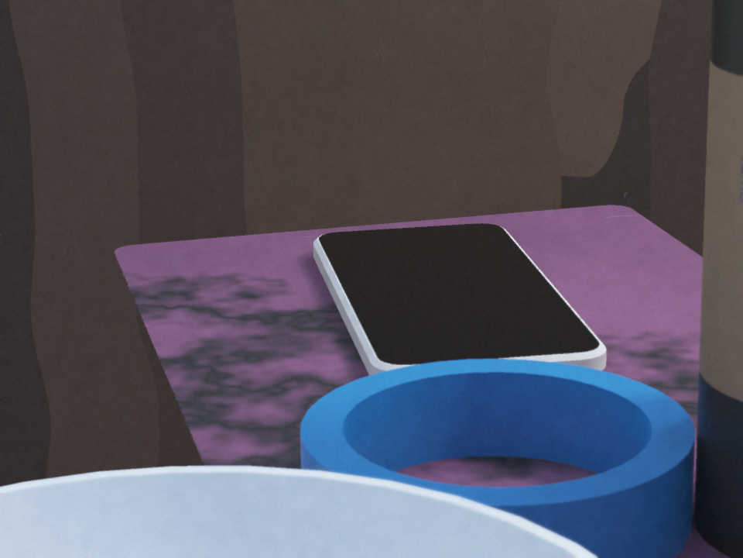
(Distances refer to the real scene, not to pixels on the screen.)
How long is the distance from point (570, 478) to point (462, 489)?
0.072m

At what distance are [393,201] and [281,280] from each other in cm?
18.5

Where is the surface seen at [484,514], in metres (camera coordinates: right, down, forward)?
(0.021, 0.044, 0.360)

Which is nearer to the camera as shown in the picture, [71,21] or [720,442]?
[720,442]

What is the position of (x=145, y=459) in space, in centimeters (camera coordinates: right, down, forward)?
(-10.1, 8.1, 86.2)

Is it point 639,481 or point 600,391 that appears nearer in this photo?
point 639,481

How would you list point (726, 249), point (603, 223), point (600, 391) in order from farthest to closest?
point (603, 223) → point (600, 391) → point (726, 249)

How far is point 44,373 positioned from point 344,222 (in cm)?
14.7

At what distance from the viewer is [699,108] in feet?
2.832

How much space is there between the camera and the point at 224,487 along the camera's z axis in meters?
0.382

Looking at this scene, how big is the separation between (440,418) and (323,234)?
0.737ft

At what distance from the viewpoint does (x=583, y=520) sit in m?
0.431

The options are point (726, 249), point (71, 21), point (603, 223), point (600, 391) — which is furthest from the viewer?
point (71, 21)

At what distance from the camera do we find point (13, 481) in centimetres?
85.3

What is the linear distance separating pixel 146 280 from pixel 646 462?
270 mm

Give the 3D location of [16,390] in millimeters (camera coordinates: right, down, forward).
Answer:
(-155, 49, 841)

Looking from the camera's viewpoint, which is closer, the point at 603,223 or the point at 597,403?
the point at 597,403

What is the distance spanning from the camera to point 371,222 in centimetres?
84.9

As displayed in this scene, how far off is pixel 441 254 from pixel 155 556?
303mm

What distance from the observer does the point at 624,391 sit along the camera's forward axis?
494mm

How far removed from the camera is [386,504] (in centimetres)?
37.3

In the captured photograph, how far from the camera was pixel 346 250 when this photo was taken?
0.675m

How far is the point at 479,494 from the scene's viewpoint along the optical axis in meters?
0.433
